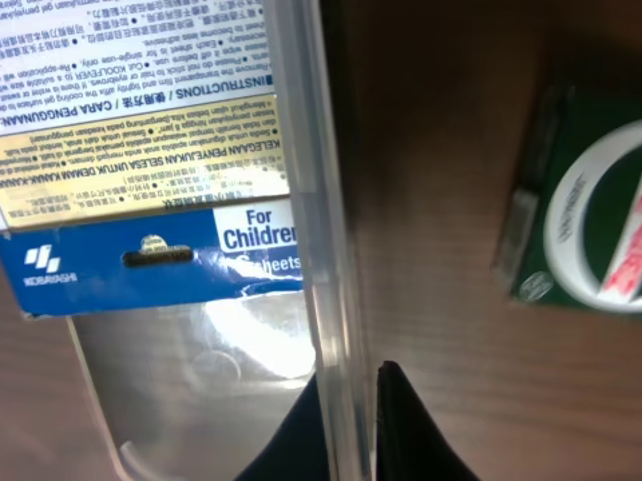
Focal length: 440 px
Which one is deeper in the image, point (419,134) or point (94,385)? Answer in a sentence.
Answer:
My answer is point (94,385).
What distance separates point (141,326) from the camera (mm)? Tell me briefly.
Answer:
Around 181 mm.
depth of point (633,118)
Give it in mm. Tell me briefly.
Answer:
Close to 111 mm.
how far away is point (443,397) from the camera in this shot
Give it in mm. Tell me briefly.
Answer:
Roughly 172 mm.
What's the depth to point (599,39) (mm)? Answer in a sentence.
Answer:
It's 129 mm away.
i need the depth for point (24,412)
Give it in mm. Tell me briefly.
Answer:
Close to 202 mm.
